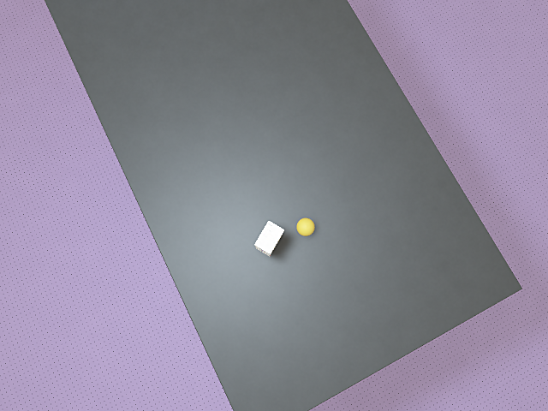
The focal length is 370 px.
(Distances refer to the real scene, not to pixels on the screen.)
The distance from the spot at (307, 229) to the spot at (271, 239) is 123mm.
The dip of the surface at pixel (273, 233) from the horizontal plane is 0 degrees.
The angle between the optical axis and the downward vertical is 10 degrees.
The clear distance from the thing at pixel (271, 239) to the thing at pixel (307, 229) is 35mm.
